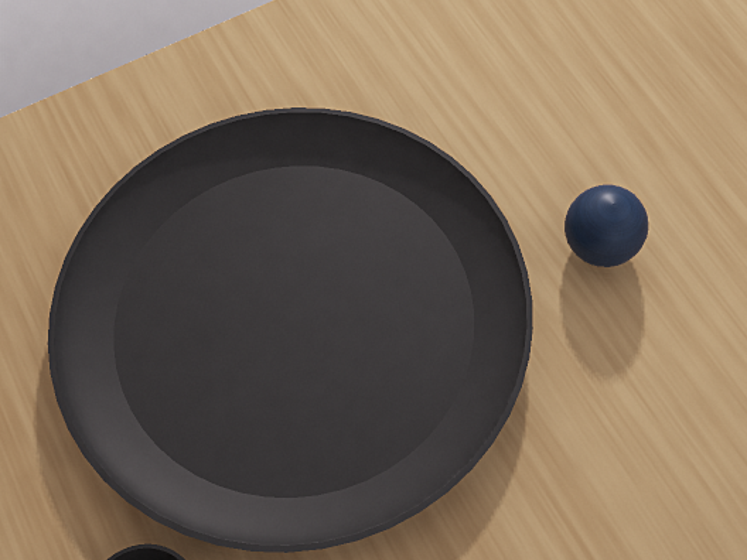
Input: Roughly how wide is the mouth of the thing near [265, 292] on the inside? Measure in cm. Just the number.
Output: 23.7
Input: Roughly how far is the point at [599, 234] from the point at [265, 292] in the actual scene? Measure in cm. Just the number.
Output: 17.4
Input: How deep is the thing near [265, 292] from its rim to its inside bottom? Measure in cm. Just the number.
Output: 1.6
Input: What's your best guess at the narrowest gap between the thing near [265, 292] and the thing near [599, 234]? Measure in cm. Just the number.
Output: 2.5
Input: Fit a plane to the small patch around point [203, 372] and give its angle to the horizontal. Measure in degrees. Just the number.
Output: 0
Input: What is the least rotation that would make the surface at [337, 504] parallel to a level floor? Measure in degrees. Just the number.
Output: 22
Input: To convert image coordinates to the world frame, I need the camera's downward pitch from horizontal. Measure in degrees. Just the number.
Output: 64
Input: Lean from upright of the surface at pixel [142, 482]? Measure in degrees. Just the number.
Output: 59
